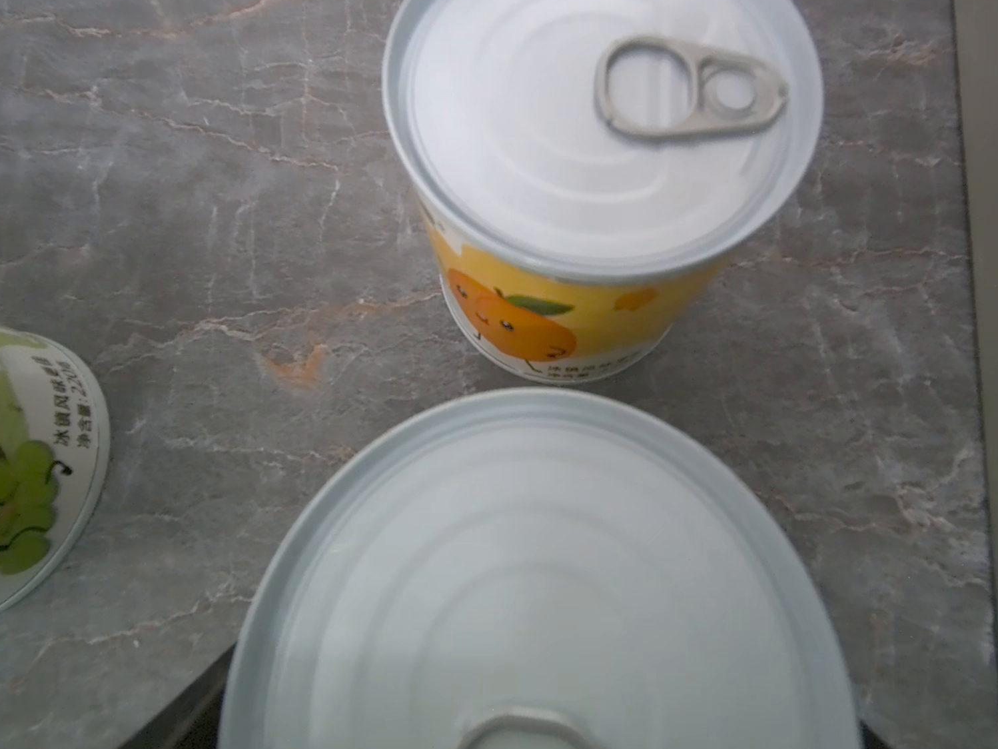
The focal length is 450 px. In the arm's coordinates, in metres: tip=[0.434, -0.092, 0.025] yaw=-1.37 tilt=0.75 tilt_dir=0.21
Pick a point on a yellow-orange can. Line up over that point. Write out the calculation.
Yellow-orange can: pixel (602, 143)
Going straight down, the gripper lands at: (504, 622)
Error right in the image ≈ 0.017 m
Error up in the image ≈ 0.078 m
Image right, in the arm's axes = (cos(yaw), sin(yaw)) = (cos(-1.37), sin(-1.37)) = (0.199, -0.980)
Image up, in the arm's axes = (-sin(yaw), cos(yaw)) = (0.980, 0.199)
Move = error right × image right + error up × image up = 0.017 × (0.199, -0.980) + 0.078 × (0.980, 0.199) = (0.080, -0.001) m
Goal = tip + move = (0.434, -0.092) + (0.080, -0.001) = (0.514, -0.093) m
Distance to move = √(0.080² + (-0.001)²) = 0.080 m
Lined up to begin with (within 0.02 m)? 0.080 ≥ 0.02, so no
